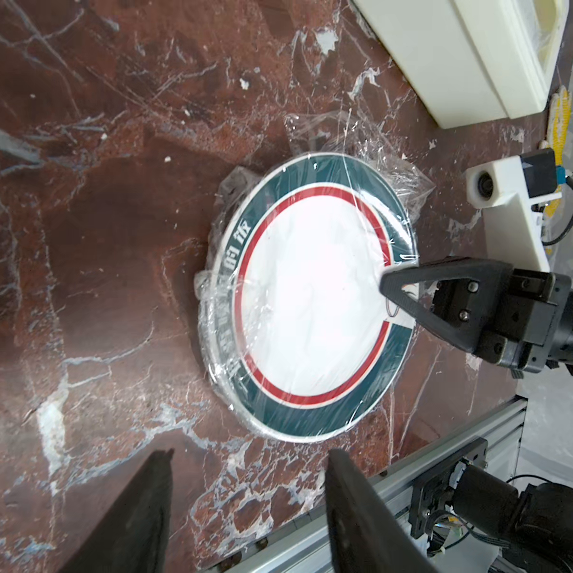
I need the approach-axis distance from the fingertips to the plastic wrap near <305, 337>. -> 119 millimetres
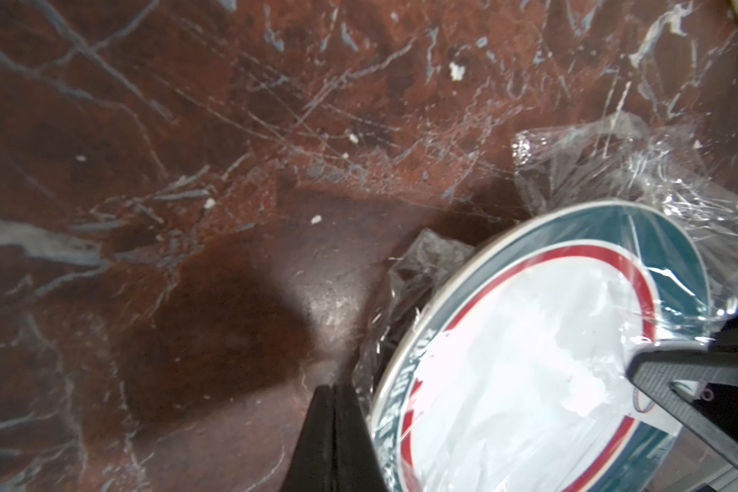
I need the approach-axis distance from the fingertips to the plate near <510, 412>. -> 24 millimetres
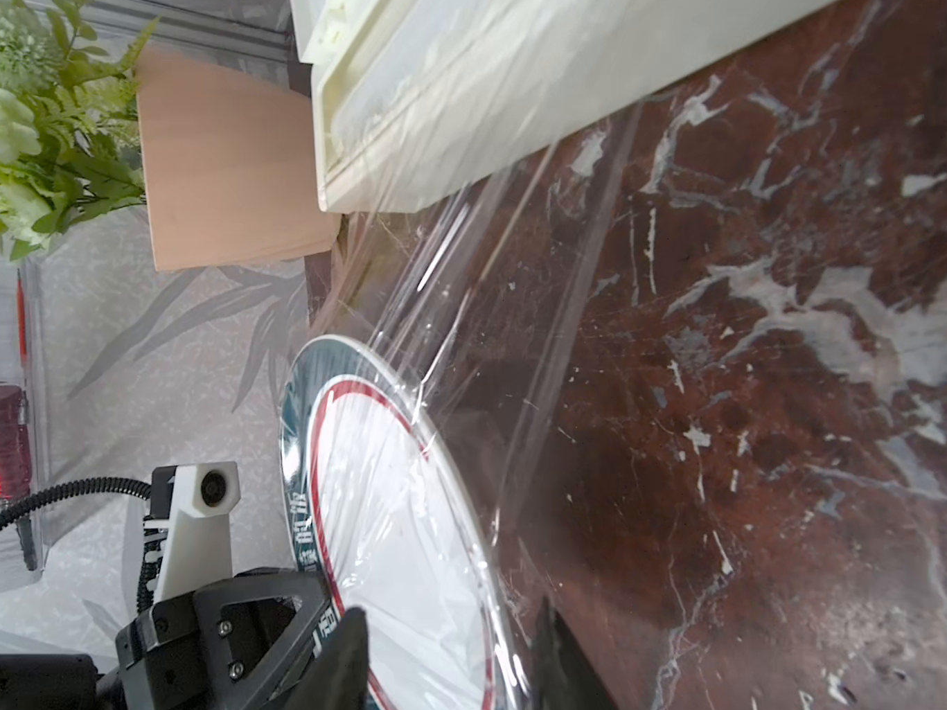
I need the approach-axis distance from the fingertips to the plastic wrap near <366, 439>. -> 99 millimetres
